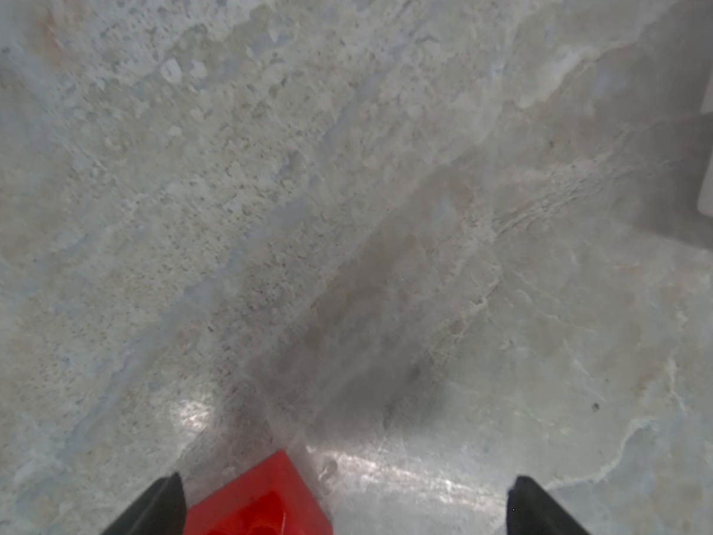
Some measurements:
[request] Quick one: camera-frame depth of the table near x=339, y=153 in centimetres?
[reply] 11.8 cm
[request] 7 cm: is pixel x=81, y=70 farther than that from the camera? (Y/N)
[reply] Y
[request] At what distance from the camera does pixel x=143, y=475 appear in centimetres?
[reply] 12.2 cm
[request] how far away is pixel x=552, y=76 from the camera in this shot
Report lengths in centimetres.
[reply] 12.1 cm
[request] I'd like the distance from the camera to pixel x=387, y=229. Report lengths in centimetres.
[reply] 12.1 cm
